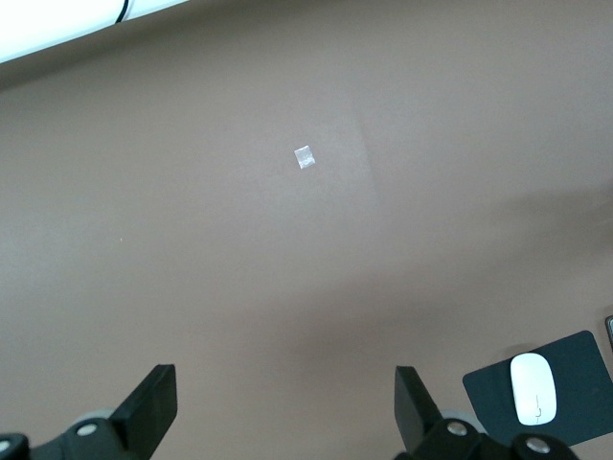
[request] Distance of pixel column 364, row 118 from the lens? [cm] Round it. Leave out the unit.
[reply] 56
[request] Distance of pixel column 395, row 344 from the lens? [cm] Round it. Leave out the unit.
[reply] 58
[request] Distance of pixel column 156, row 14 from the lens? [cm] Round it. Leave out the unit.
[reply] 57
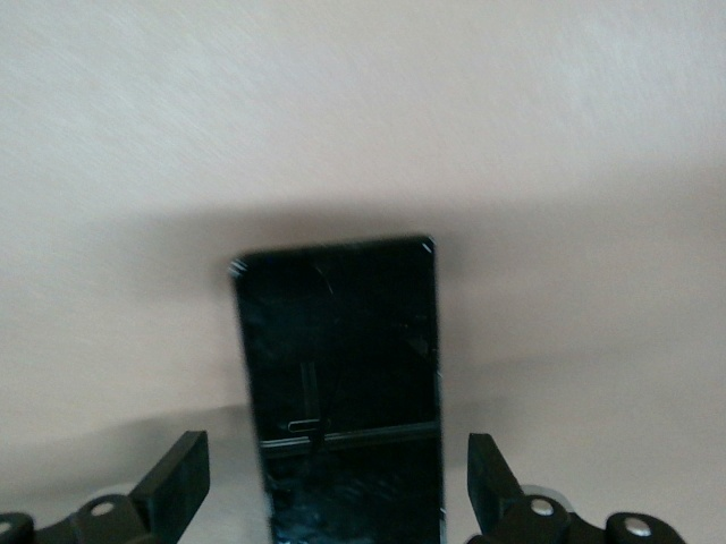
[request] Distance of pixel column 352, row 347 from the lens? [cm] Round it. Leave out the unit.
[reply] 15
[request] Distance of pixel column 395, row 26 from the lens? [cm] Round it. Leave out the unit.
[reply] 15
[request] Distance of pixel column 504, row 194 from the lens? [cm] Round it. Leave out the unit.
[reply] 17
